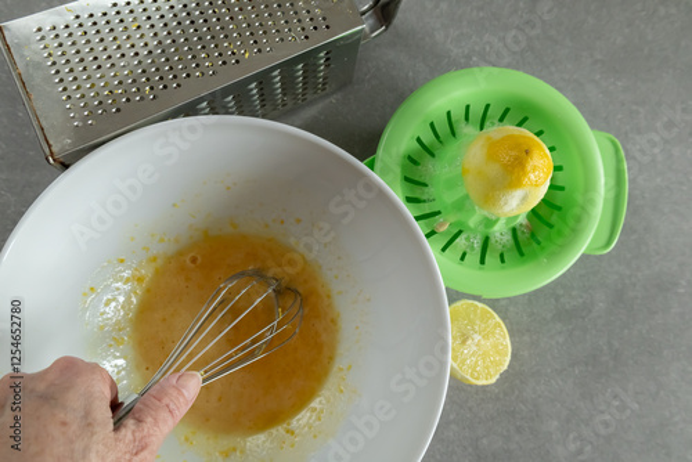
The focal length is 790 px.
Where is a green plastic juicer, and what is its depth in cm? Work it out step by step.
Location: (476, 231)
Edge pixels: (396, 115), (609, 248)
Size in the image = sqrt((609 - 396)^2 + (248 - 115)^2) = 251 px
Physical size: about 16.8 cm
Depth = focal length * physical size / size in the image = 790 * 16.8 / 251 = 52.9 cm
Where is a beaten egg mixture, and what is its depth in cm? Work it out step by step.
Location: (259, 378)
Edge pixels: (165, 259), (309, 403)
Size in the image = sqrt((309 - 165)^2 + (403 - 259)^2) = 204 px
Physical size: about 13.0 cm
Depth = focal length * physical size / size in the image = 790 * 13.0 / 204 = 50.3 cm
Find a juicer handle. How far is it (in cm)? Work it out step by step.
Location: (609, 194)
Edge pixels: (605, 252), (613, 137)
Size in the image = sqrt((613 - 605)^2 + (252 - 137)^2) = 115 px
Physical size: about 7.8 cm
Depth = focal length * physical size / size in the image = 790 * 7.8 / 115 = 53.6 cm
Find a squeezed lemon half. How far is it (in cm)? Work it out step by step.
Location: (507, 170)
Edge pixels: (474, 202), (539, 139)
Size in the image = sqrt((539 - 474)^2 + (202 - 139)^2) = 91 px
Physical size: about 5.5 cm
Depth = focal length * physical size / size in the image = 790 * 5.5 / 91 = 47.7 cm
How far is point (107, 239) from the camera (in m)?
0.474
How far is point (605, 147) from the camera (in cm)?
53.8
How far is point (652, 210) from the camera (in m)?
0.584
